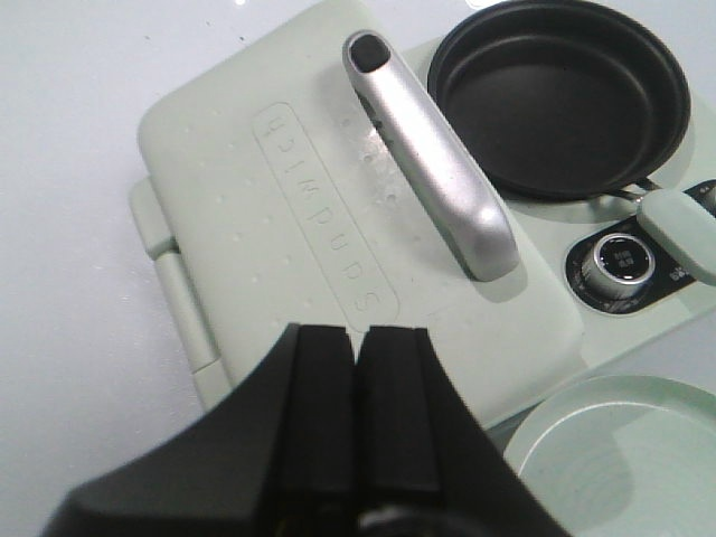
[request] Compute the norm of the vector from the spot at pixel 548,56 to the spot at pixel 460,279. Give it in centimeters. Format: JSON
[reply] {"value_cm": 23.2}
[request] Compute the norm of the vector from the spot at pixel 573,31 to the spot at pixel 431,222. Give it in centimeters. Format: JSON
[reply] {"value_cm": 23.0}
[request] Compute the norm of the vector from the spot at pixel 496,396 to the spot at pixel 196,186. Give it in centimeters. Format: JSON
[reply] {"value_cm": 19.5}
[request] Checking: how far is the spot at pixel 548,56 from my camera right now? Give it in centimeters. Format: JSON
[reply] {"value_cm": 40.4}
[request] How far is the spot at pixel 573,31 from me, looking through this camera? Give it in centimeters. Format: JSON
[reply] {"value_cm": 40.2}
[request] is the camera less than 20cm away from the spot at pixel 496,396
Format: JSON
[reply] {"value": false}
